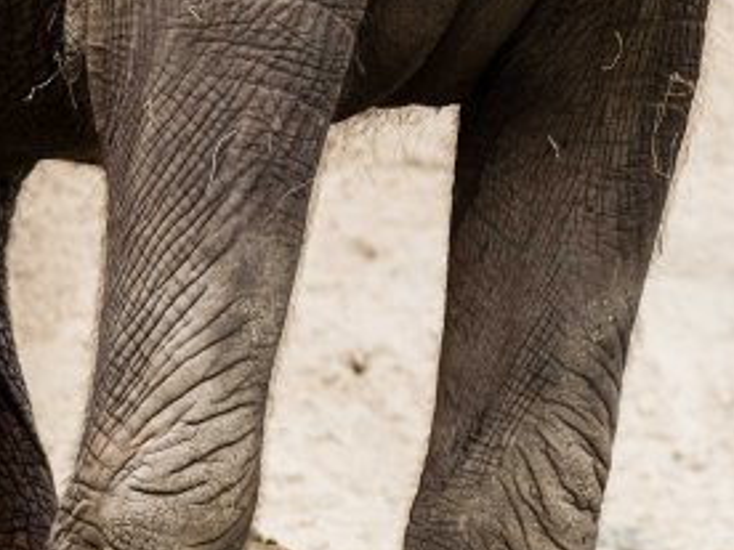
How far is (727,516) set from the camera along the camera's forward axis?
23.7 metres

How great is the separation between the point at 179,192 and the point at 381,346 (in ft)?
41.1

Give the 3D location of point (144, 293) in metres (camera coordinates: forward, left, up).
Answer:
(12.88, 0.39, -0.03)

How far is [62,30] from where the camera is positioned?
1401 cm

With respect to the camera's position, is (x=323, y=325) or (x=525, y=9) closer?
(x=525, y=9)

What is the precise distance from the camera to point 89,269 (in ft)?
84.4

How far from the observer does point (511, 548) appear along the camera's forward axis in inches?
563

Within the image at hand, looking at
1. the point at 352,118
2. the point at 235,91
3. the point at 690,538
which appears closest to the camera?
the point at 235,91

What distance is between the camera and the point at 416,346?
25.5 m

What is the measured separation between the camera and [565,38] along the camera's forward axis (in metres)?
14.5

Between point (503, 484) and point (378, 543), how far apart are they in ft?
28.2

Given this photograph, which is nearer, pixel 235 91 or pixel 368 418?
pixel 235 91

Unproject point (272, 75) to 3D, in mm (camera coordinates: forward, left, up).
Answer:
(12888, 165, 349)

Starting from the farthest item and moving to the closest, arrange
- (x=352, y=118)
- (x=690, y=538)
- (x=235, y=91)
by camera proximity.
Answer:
(x=690, y=538) → (x=352, y=118) → (x=235, y=91)

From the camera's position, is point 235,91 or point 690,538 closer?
point 235,91

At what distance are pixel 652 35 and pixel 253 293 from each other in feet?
6.28

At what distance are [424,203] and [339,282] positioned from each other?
1105mm

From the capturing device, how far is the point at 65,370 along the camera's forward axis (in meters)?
24.8

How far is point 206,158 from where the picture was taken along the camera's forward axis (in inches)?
506

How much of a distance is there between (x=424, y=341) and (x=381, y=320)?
191 millimetres

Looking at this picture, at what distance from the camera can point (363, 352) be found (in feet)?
82.9

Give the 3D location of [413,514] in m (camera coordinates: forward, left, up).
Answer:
(14.50, -0.09, -0.47)

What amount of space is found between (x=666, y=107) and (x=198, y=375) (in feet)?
7.09
